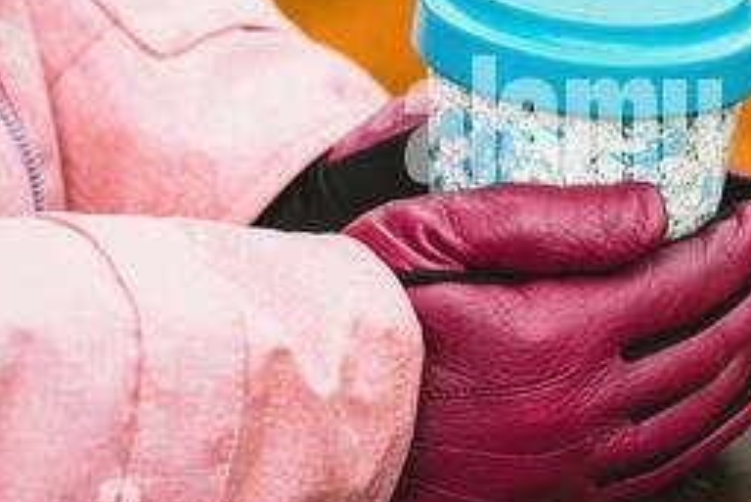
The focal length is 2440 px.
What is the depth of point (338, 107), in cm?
77.8
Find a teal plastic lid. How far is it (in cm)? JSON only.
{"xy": [591, 22], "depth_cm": 64.4}
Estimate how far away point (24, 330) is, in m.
0.58
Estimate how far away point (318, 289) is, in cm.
62.9
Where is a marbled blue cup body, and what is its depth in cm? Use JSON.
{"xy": [579, 151], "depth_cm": 65.6}
